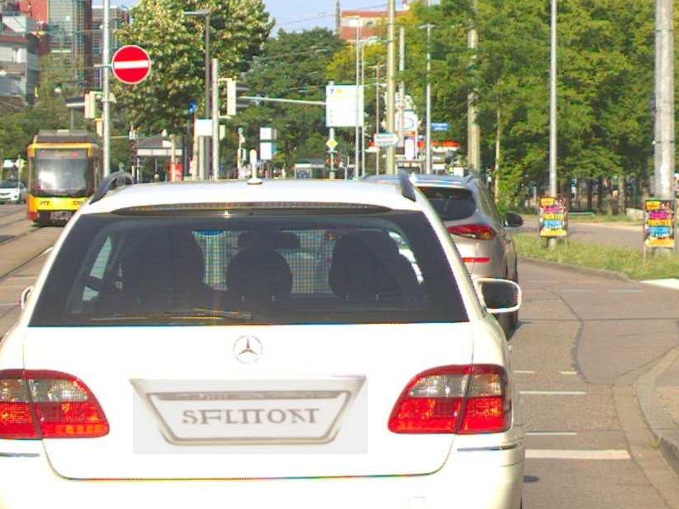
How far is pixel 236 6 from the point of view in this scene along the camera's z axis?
56749 millimetres

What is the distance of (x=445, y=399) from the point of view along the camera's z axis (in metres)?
8.36

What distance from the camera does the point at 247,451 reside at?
27.5 ft

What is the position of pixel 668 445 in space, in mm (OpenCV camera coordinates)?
(1870, 1077, 15944)

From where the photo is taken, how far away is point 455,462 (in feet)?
27.6

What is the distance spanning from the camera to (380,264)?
28.0 ft

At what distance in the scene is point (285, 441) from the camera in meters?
8.42

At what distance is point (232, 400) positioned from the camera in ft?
27.2

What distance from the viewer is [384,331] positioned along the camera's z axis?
8554 mm

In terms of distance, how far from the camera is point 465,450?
27.6ft
